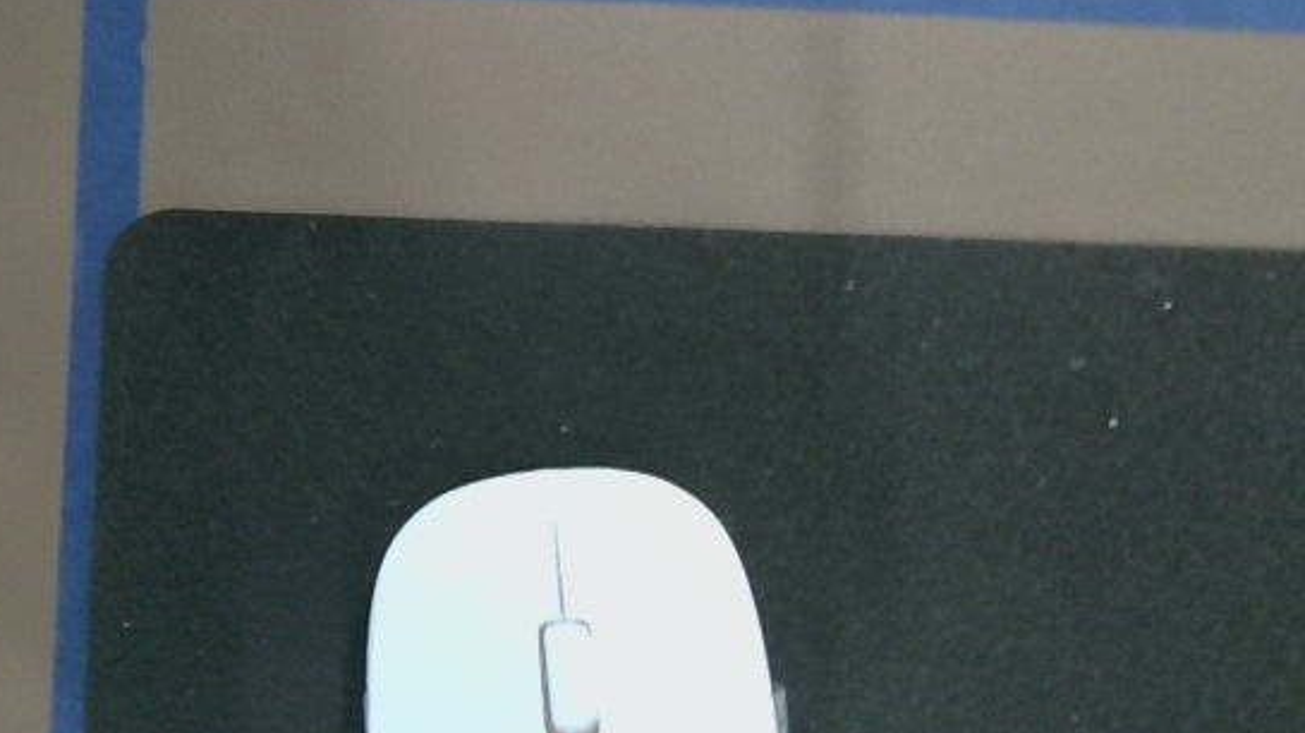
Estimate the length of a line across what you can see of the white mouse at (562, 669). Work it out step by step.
Physical size ≈ 5.9 cm
Edges: (367, 669), (767, 669)
Size in pixels = 767 − 367 = 400 px
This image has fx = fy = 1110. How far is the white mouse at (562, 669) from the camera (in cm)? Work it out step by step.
Depth = focal length × physical size / size in pixels = 1110 × 5.9 / 400 = 16.4 cm
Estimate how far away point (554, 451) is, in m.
0.181
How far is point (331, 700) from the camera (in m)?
0.181
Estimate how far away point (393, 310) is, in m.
0.181
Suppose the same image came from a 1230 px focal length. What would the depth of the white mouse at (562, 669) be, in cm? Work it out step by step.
Depth = focal length × physical size / size in pixels = 1230 × 5.9 / 400 = 18.1 cm
